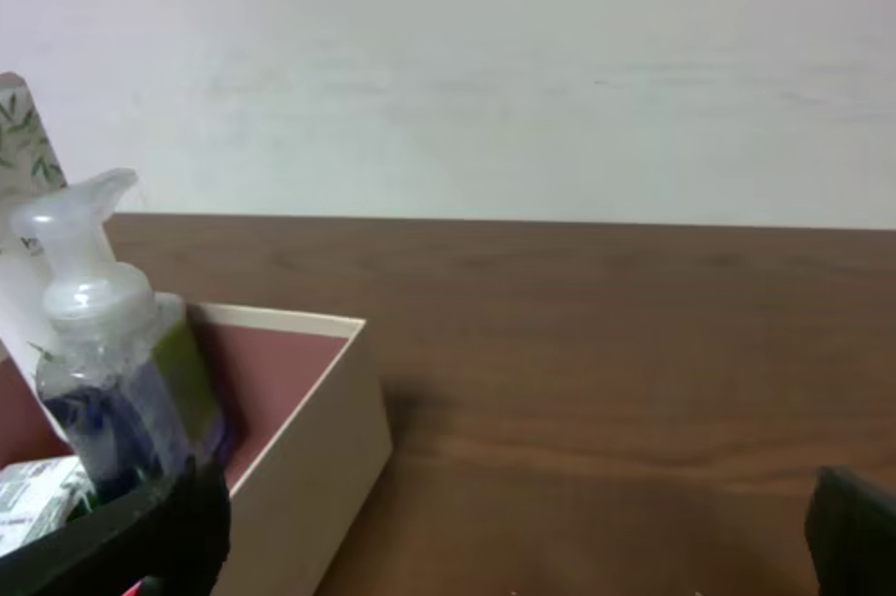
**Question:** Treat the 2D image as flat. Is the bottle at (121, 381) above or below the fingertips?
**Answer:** Above

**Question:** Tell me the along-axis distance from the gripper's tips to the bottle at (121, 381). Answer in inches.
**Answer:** 5.7in

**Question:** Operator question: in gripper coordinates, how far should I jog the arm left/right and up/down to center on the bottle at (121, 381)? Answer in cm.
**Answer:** Left by 17.5cm, down by 7.0cm

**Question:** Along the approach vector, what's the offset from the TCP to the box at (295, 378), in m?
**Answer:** 0.200m

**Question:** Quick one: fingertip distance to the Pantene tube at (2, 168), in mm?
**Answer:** 302mm

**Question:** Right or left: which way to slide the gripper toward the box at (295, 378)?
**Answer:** Left

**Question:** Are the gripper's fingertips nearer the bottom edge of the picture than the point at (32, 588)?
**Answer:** No

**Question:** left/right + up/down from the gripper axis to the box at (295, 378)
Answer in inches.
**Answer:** Left by 4.8in, down by 4.1in

